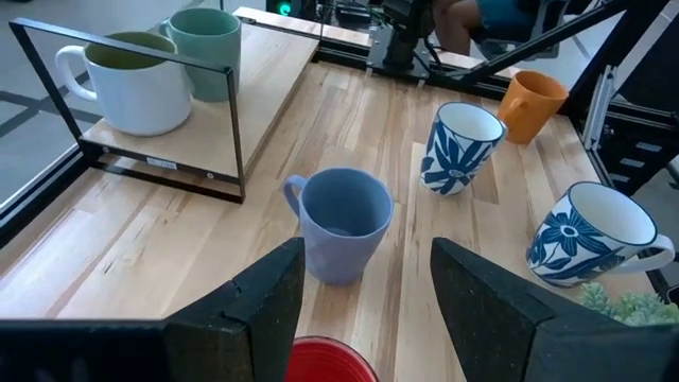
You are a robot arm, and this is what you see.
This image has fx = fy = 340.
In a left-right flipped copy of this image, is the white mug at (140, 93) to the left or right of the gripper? right
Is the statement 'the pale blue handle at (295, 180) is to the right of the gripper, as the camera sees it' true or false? false
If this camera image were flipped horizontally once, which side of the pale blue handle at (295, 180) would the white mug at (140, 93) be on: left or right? right
